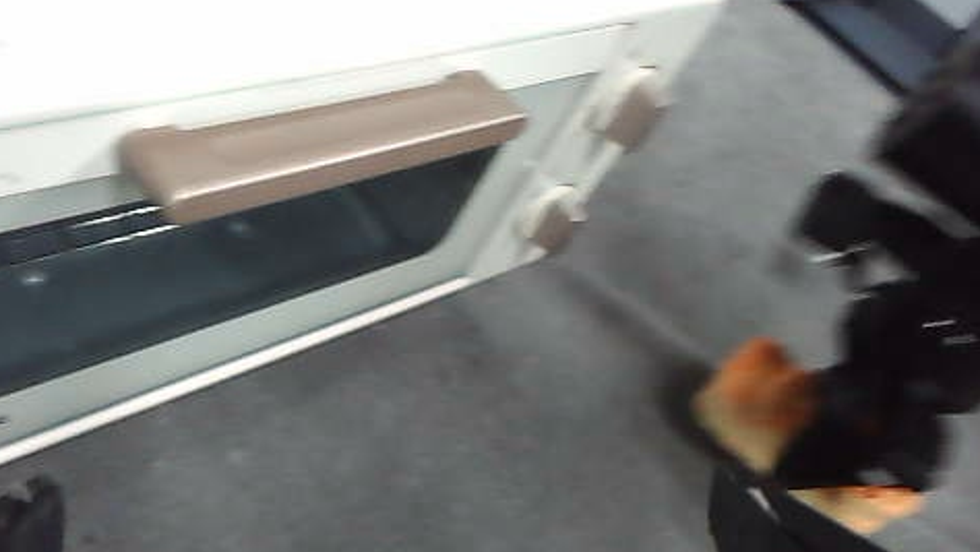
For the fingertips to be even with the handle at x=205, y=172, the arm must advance 129 millimetres.
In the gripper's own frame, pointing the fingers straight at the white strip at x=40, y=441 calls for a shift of 132 millimetres left and 112 millimetres down.
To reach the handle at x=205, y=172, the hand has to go left.
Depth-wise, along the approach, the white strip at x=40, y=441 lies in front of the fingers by 203 millimetres.
